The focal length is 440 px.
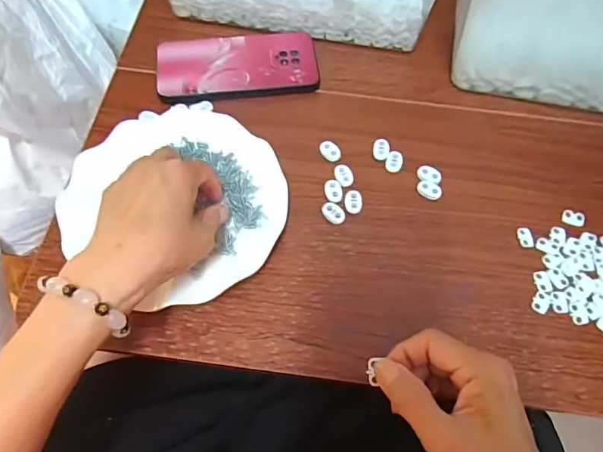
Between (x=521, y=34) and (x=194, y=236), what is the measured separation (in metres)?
0.385

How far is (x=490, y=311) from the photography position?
35.9cm

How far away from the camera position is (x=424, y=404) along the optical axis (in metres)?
0.261

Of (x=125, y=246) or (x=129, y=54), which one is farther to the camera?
(x=129, y=54)

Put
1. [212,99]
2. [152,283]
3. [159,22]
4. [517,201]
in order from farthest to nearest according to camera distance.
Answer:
[159,22]
[212,99]
[517,201]
[152,283]

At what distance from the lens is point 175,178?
1.003 feet

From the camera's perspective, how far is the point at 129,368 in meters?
0.436

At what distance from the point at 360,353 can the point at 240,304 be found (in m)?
0.106

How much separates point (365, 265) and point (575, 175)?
22.6cm

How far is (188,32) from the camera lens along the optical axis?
19.57 inches

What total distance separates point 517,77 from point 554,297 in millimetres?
223

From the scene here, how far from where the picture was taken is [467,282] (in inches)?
14.70

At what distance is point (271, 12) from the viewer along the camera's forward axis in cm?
48.2

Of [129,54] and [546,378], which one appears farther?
[129,54]

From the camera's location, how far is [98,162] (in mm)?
393

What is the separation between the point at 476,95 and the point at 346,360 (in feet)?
1.013

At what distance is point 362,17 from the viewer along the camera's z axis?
469mm

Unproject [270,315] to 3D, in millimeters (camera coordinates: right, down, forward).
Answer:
(-25, 74, 359)

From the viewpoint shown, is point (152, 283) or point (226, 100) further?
point (226, 100)

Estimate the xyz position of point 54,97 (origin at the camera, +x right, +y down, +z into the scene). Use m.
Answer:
(-0.363, -0.187, 0.666)

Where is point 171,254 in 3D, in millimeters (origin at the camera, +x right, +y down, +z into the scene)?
(-86, 19, 292)

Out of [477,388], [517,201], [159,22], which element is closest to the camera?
[477,388]

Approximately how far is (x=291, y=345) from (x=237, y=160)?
17.6 cm
